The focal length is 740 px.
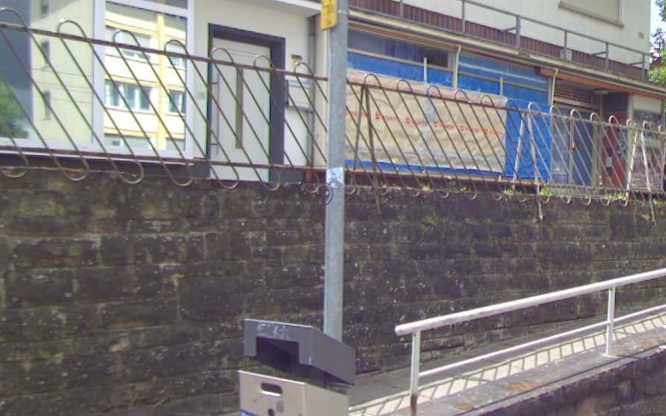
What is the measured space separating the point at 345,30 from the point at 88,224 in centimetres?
260

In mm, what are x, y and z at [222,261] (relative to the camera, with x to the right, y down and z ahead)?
(-774, 367, 5469)

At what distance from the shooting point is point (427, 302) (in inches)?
252

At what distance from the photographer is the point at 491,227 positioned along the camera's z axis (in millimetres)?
6982

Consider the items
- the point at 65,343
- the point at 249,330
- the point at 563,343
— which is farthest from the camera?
the point at 563,343

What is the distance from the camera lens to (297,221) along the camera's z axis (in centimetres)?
588

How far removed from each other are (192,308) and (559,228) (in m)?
4.03

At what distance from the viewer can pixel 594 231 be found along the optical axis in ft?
25.8

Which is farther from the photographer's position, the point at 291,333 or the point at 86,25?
the point at 291,333

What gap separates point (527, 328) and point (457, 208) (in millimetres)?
1366

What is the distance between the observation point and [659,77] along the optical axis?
17.3 meters

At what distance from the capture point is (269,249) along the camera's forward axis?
18.7 feet

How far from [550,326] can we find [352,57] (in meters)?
4.76

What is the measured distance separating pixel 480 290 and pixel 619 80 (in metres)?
11.5

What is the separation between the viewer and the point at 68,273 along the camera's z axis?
4899mm

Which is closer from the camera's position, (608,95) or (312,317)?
(312,317)

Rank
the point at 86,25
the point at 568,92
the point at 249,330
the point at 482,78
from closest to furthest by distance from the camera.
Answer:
the point at 86,25 → the point at 249,330 → the point at 482,78 → the point at 568,92

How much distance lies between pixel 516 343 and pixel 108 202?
3.61 m

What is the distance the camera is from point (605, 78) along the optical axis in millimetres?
16179

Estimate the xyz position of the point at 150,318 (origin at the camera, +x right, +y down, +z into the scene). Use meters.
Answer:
(-1.19, 0.71, 5.11)

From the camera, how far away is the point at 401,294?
624 centimetres

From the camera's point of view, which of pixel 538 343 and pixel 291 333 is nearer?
pixel 291 333

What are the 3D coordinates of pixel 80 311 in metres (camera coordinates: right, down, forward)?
(-1.55, 0.63, 4.87)
